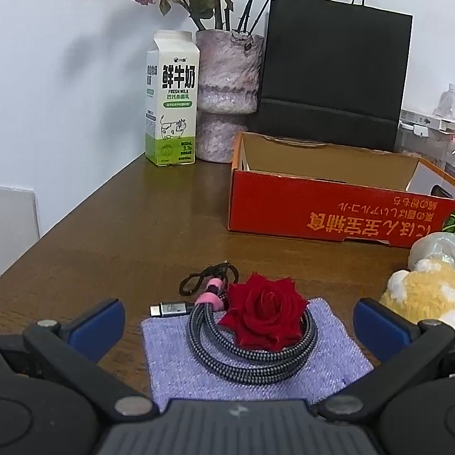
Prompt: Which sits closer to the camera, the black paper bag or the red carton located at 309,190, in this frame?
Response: red carton

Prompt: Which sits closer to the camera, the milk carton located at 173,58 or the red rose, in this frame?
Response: red rose

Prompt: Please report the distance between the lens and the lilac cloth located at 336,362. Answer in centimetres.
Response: 21.9

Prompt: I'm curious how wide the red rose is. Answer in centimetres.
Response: 4.9

